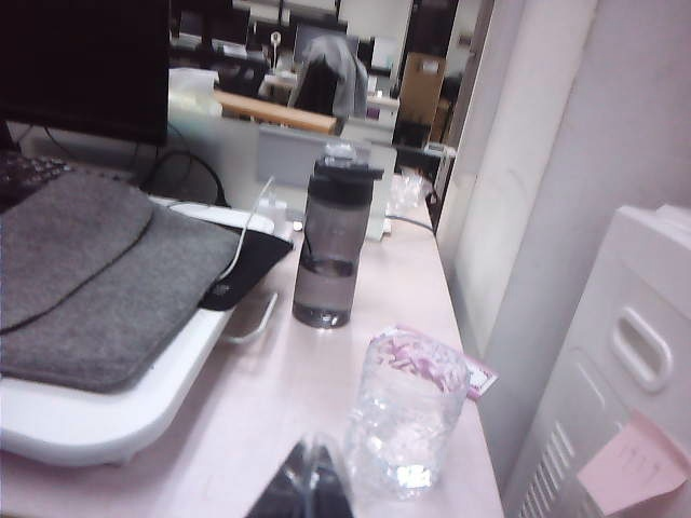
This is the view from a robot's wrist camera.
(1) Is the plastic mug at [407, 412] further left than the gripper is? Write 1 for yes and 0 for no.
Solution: 0
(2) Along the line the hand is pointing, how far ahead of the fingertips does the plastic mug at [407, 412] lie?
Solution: It's 169 mm.
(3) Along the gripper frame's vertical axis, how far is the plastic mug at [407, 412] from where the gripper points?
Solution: Shift 164 mm down.
